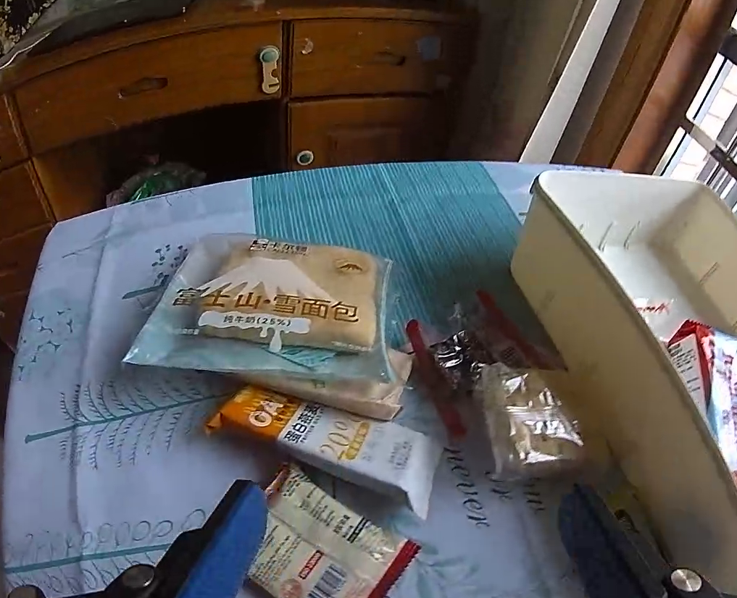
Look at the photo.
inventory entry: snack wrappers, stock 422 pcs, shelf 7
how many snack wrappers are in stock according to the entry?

the entry lists 422 pcs in stock.

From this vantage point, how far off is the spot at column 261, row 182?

The camera is 390 millimetres from the spot at column 261, row 182.

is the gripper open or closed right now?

it's open

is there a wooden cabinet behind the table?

yes, there's a wooden cabinet with drawers behind it.

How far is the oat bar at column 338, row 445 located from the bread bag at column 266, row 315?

They're about 79 millimetres apart.

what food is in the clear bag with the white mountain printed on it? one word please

bread

